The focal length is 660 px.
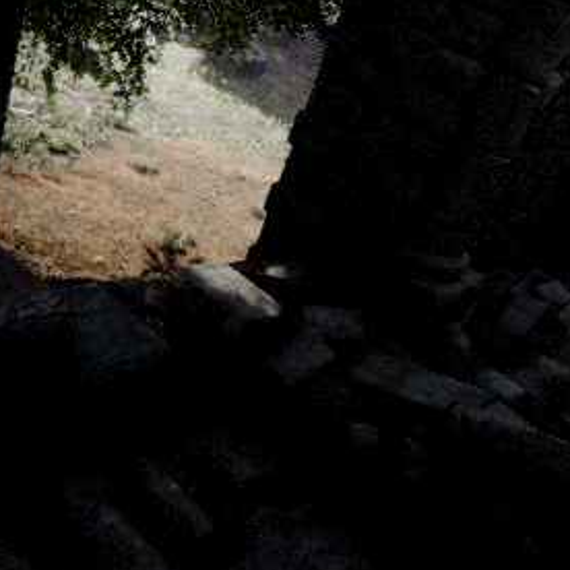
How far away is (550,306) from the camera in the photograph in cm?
737

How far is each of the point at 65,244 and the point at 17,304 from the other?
16.3 ft

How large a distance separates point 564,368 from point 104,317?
4.18 metres

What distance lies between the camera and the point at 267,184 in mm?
12807

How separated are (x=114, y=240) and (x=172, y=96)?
25.0 ft

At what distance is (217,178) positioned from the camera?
39.9ft

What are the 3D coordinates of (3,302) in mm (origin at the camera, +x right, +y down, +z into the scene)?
(-1328, 93, 3528)

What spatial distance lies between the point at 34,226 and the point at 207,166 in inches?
177

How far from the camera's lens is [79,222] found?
889 centimetres

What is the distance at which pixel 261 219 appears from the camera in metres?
11.2

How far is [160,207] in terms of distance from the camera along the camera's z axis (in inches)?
401

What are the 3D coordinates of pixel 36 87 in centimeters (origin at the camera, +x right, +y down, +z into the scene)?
(-413, -336, 1250)

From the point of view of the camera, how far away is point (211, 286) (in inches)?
206

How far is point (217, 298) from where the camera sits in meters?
5.11

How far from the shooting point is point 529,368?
616cm

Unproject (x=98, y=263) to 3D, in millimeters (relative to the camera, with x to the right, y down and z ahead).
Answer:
(-2085, -236, 8217)
